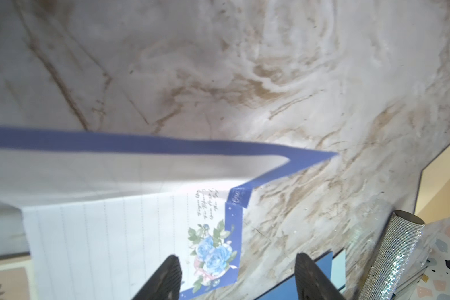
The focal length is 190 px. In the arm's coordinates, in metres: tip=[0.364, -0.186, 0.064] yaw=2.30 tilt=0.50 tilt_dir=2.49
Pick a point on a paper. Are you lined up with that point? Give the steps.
Paper: at (121, 201)
Spot straight below the gripper: (204, 206)
Offset right in the image ≈ -0.048 m
Offset up in the image ≈ 0.019 m
Image right, in the arm's axes = (cos(yaw), sin(yaw)) = (cos(2.30), sin(2.30)) = (-0.666, 0.746)
Image up, in the arm's axes = (-sin(yaw), cos(yaw)) = (-0.746, -0.666)
Move = offset right · image right + offset up · image up = -0.048 · (-0.666, 0.746) + 0.019 · (-0.746, -0.666) = (0.018, -0.048) m
Target = tip + move = (0.364, -0.186) + (0.018, -0.048) = (0.382, -0.234) m
Length of the move = √(0.018² + (-0.048)²) = 0.051 m
Lined up (within 0.02 m)? 0.051 ≥ 0.02, so no
